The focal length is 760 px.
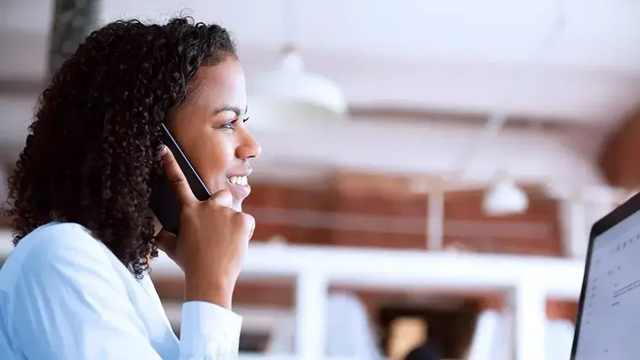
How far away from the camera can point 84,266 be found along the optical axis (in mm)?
805

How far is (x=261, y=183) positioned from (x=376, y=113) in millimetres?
1607

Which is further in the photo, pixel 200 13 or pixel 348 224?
pixel 348 224

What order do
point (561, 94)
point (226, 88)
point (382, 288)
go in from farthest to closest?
point (561, 94) → point (382, 288) → point (226, 88)

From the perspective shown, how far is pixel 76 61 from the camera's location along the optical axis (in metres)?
1.01

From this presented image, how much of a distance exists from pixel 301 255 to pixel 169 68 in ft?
6.23

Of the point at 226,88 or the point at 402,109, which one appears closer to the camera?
the point at 226,88

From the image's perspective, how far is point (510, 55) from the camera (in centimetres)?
479

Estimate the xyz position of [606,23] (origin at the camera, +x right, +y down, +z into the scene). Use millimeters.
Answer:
(1649, -902, 4359)

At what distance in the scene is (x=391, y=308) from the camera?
332 inches

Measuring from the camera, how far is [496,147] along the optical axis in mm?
6535

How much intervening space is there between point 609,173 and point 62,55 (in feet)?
16.5

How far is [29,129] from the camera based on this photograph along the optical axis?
1.08 m

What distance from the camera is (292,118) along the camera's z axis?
2.62 m

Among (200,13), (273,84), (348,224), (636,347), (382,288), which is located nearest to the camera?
(636,347)

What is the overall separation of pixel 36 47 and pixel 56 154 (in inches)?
174

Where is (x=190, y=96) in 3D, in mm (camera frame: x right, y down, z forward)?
(-176, -114, 1028)

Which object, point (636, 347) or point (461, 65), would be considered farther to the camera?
point (461, 65)

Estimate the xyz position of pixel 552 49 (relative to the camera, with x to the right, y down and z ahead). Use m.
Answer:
(1.44, -0.81, 4.70)

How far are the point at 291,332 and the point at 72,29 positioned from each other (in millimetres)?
1756

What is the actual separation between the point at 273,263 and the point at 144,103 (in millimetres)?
1937

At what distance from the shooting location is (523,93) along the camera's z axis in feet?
18.1

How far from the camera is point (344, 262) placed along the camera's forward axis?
291 cm
